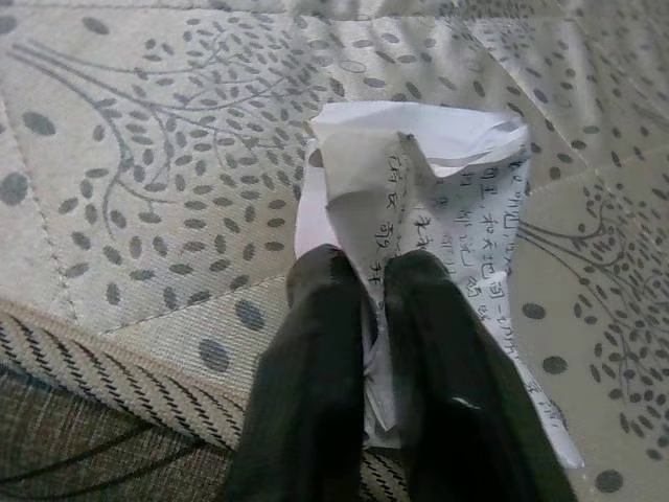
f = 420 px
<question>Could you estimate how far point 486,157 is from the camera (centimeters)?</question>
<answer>11.6 cm</answer>
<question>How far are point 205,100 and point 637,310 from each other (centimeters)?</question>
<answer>15.4 cm</answer>
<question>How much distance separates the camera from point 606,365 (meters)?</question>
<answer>0.126 m</answer>
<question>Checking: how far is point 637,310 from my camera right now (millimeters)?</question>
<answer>143 mm</answer>
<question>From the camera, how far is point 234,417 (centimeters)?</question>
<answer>8.5 cm</answer>
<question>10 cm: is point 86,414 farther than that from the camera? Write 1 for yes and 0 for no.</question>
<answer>0</answer>
